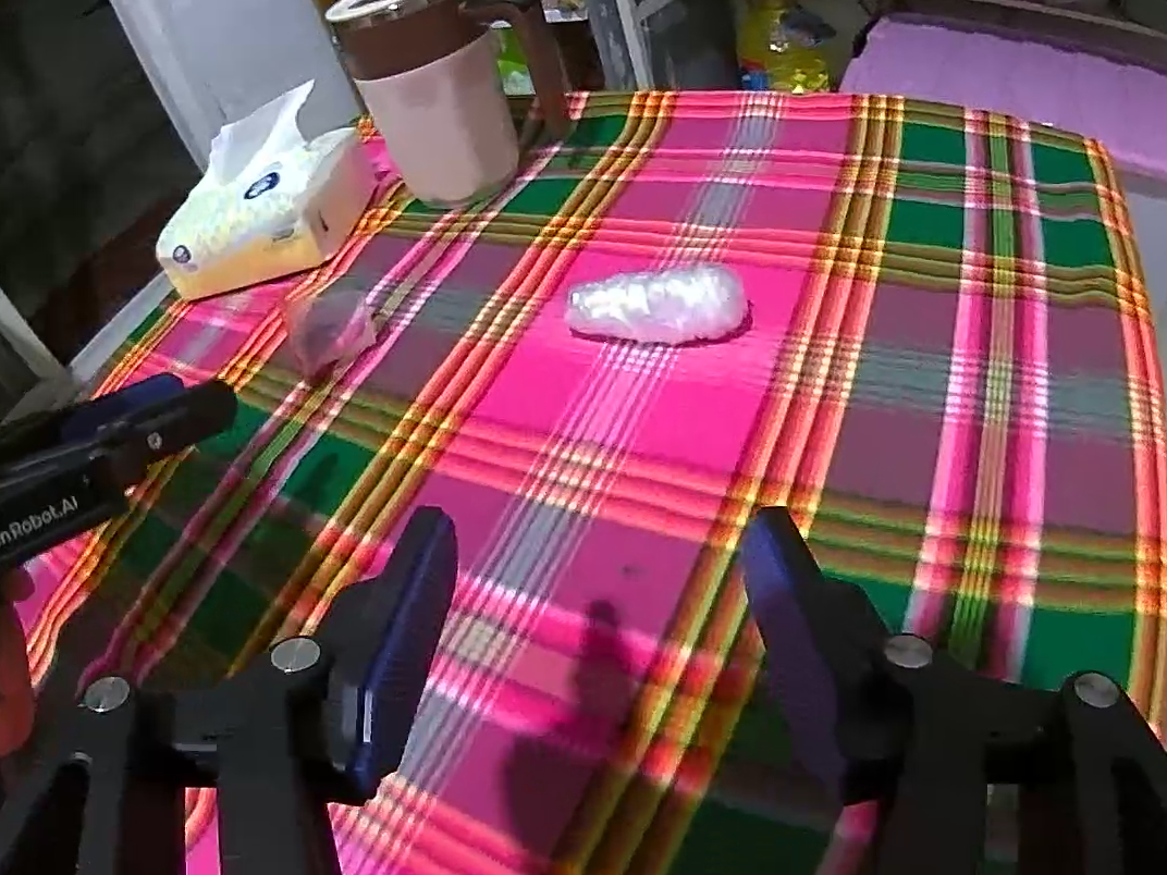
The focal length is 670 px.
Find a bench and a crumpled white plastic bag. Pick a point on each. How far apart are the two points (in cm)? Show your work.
Bench: pixel (980, 387), depth ≈ 21.6 cm
Crumpled white plastic bag: pixel (661, 302), depth ≈ 25.8 cm
Gap in the image plane ≈ 11.9 cm
Depth gap = 25.8 − 21.6 = 4.2 cm
Distance = √(gap in the image plane² + depth gap²) = √(11.9² + 4.2²) = 12.6 cm
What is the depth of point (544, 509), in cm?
23.1
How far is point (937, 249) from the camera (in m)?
0.270
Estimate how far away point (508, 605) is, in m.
0.207
